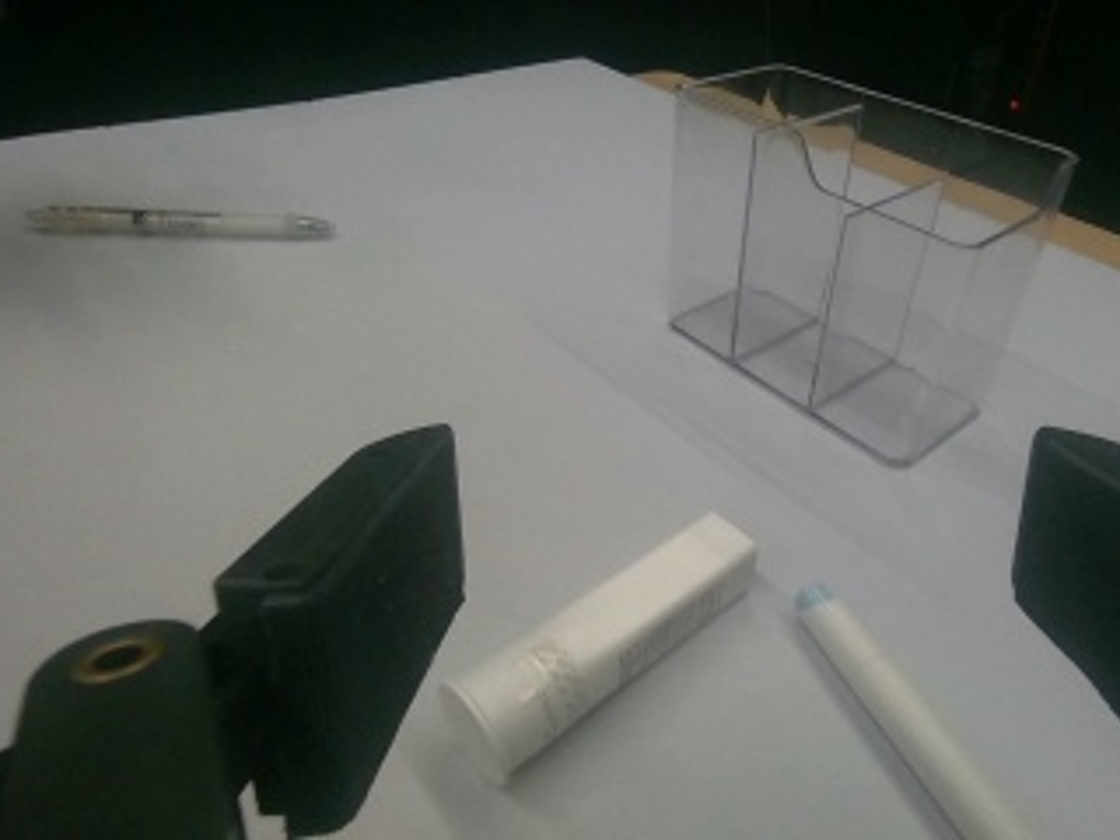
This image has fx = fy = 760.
- With the gripper opened to 0.01 meters, will the white tube at [603, 638] fit between the fingers?
= No.
- Camera-wise, the white tube at [603, 638] or the organizer at [866, 253], which is closer?
= white tube
- How long would the white tube at [603, 638] be if I held it up to a ruler? Measure in metres. Just the number.
= 0.088
- Can the hand, opened 0.3 meters, get around the organizer at [866, 253]?
= Yes.
